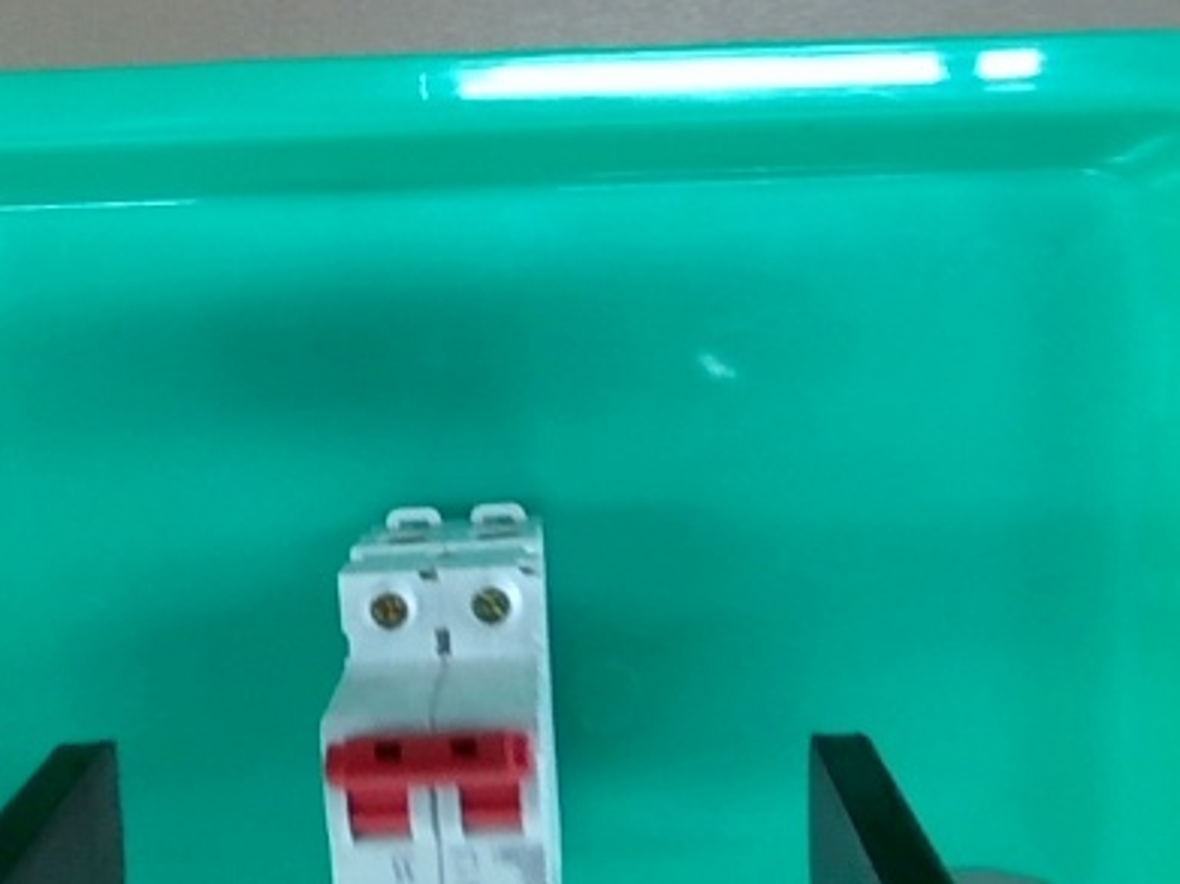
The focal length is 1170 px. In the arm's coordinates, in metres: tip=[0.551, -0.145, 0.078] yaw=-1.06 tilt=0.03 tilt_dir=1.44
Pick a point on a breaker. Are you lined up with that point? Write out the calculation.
Breaker: at (442, 770)
Spot straight below the gripper: (479, 668)
Offset right in the image ≈ -0.005 m
Offset up in the image ≈ -0.011 m
Image right, in the arm's axes = (cos(yaw), sin(yaw)) = (cos(-1.06), sin(-1.06)) = (0.489, -0.872)
Image up, in the arm's axes = (-sin(yaw), cos(yaw)) = (0.872, 0.489)
Move = offset right * image right + offset up * image up = -0.005 * (0.489, -0.872) + (-0.011) * (0.872, 0.489) = (-0.012, -0.001) m
New position = tip + move = (0.551, -0.145) + (-0.012, -0.001) = (0.539, -0.146) m
Distance to move = sqrt((-0.012)^2 + (-0.001)^2) = 0.012 m
Lined up (within 0.02 m)? 0.012 < 0.02, so yes
